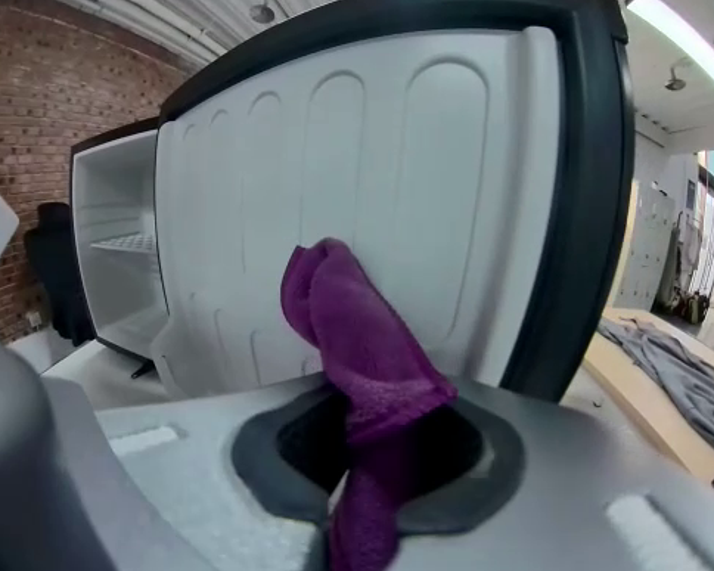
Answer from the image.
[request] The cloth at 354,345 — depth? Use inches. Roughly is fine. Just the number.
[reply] 4
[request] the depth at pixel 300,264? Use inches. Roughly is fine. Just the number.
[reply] 5
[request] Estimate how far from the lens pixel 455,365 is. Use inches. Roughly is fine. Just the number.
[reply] 4
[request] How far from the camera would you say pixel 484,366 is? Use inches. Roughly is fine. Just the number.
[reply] 3
